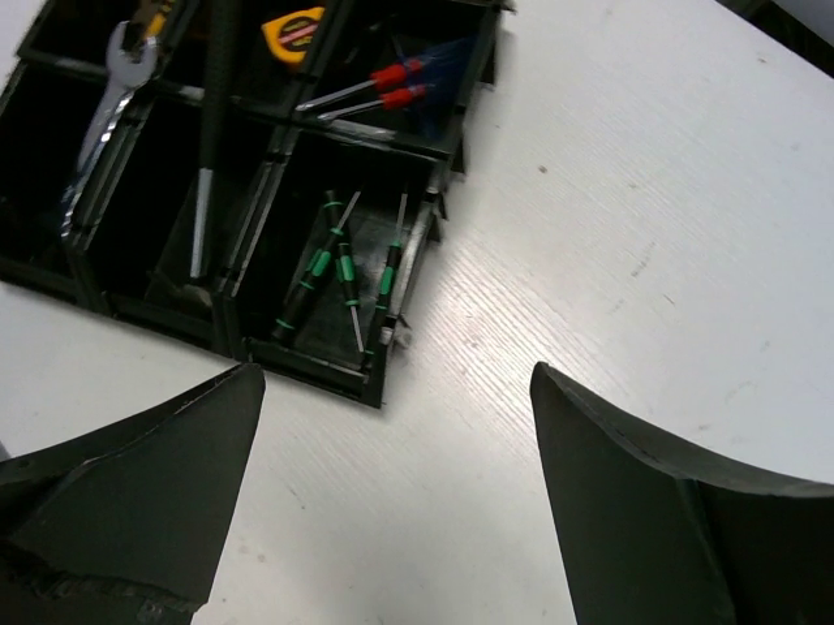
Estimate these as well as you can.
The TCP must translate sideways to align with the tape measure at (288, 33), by 11.0 cm to the left.
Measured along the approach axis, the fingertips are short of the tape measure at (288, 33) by 39.6 cm.
